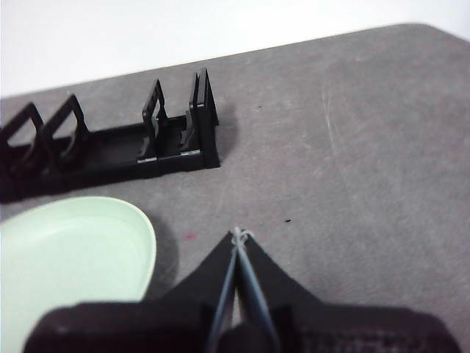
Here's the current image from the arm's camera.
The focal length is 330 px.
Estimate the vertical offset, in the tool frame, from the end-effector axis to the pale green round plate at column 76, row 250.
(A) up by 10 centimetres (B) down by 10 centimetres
(B)
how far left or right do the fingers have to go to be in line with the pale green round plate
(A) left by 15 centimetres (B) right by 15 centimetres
(A)
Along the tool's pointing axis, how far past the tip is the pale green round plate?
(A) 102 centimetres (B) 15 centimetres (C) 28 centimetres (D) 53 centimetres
(B)
